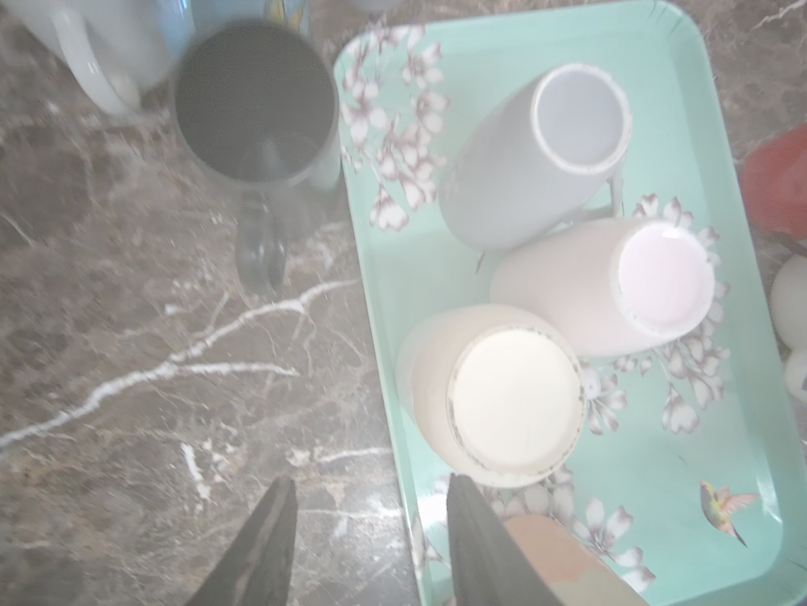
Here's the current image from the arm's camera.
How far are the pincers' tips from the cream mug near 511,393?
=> 9.2 cm
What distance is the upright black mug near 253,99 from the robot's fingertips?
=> 22.2 cm
